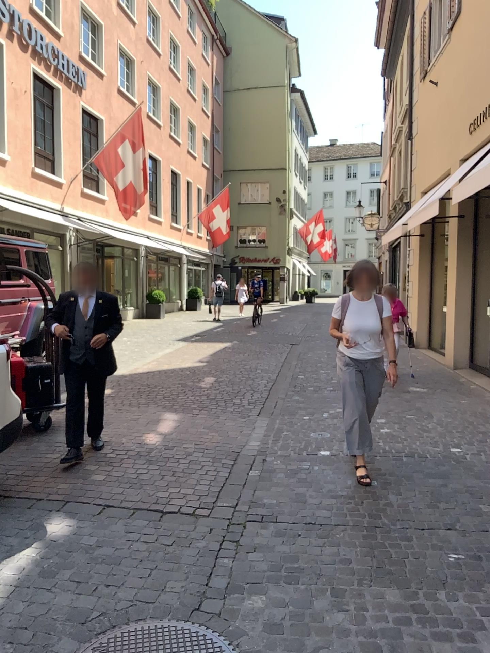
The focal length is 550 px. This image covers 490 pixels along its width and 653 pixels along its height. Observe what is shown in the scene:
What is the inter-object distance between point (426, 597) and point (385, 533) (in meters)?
0.67

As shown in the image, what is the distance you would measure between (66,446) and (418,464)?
2.94m

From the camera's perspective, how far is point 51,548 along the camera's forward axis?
3.10 meters

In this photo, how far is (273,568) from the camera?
9.68 ft

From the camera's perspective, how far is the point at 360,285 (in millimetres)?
4363

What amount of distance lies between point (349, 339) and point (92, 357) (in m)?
2.17

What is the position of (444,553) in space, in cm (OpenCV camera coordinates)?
(111, 129, 307)

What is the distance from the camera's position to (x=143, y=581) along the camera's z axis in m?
2.80

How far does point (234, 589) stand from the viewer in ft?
9.06

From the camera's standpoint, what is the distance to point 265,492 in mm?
3996

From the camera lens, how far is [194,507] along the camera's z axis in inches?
146

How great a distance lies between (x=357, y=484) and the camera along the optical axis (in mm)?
4113

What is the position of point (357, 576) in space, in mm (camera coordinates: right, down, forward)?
(581, 1317, 2854)

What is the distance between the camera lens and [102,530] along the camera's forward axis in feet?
10.9

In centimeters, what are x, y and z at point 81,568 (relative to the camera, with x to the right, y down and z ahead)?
(-87, 130, 290)

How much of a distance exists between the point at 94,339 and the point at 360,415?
2305mm
